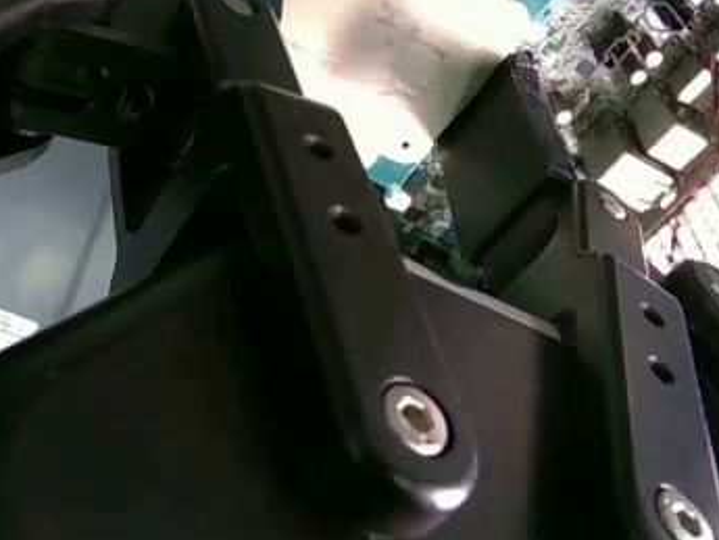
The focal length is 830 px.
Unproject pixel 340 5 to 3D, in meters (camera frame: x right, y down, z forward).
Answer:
(-0.003, -0.047, 0.143)

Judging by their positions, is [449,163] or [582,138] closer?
[449,163]

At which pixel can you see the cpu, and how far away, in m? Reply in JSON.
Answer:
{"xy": [390, 23], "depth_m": 0.145}

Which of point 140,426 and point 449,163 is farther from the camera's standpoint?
point 449,163

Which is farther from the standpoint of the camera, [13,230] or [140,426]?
[13,230]

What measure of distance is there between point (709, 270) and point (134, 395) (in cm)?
9.7

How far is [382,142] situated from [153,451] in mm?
109

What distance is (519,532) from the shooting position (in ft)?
0.25

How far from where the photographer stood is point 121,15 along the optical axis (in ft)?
0.35

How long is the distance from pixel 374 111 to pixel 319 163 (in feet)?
0.24

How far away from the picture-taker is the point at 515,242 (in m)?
0.14

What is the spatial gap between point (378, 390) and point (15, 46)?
0.203 ft

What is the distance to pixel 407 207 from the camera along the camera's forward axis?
0.34m

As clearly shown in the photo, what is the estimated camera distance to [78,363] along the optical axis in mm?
66

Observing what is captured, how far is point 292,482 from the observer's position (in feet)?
0.23

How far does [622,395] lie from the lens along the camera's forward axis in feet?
0.29

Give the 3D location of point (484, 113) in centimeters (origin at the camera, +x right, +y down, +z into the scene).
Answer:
(2.3, -2.9, 15.3)

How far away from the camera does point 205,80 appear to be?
0.10 metres
